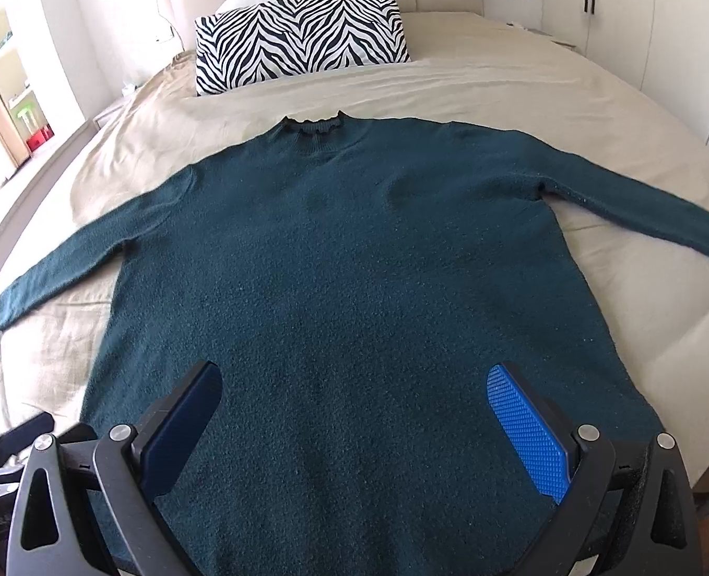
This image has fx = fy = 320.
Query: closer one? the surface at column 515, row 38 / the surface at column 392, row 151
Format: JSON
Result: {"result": "surface at column 392, row 151"}
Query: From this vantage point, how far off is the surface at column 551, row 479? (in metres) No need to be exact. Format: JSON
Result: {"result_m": 0.06}
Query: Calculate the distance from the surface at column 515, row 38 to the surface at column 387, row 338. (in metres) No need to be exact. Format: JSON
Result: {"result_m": 1.37}
